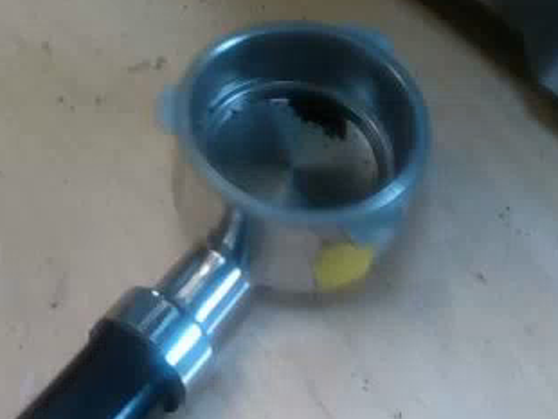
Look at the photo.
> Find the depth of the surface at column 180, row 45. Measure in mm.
303 millimeters.
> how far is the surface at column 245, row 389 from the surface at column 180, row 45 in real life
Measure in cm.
10.2 centimeters.
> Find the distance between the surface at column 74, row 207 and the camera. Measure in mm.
274 millimeters.
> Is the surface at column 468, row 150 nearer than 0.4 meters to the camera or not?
Yes.
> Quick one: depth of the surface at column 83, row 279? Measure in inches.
10.4 inches.
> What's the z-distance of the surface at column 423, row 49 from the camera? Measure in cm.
30.6 centimeters.
